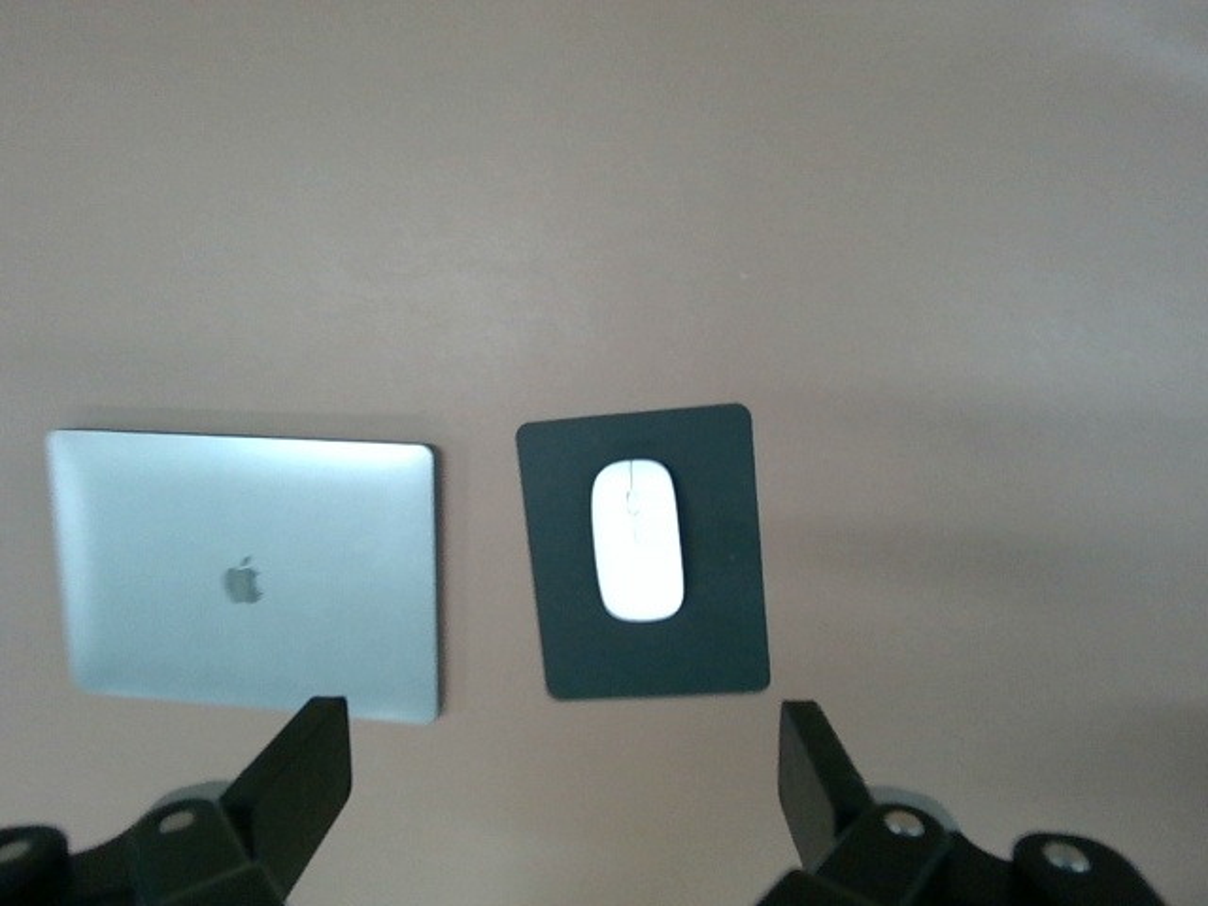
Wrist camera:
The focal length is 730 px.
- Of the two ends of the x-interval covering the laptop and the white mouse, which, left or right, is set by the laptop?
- Left
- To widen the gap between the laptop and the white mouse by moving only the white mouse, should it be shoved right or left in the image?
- Right
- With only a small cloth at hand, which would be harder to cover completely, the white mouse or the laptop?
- The laptop
